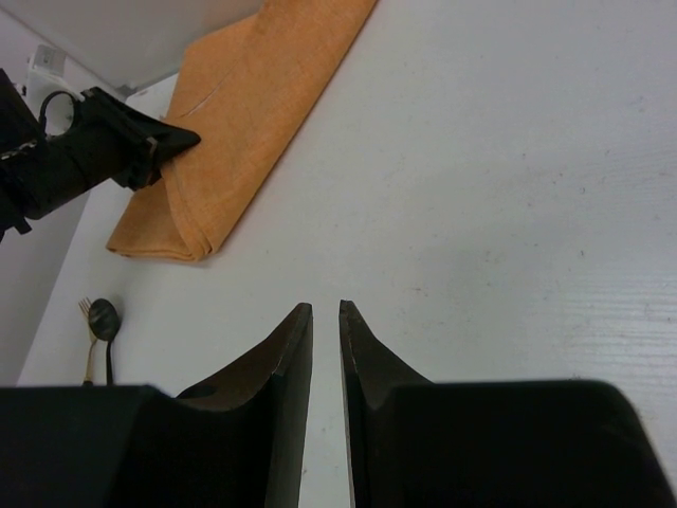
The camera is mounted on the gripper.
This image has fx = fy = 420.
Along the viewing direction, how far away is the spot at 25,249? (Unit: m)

Approx. 0.685 metres.

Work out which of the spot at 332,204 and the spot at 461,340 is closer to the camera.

The spot at 461,340.

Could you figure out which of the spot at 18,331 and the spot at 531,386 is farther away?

The spot at 18,331.

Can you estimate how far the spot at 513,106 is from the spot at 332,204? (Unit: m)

Approx. 0.168 metres.

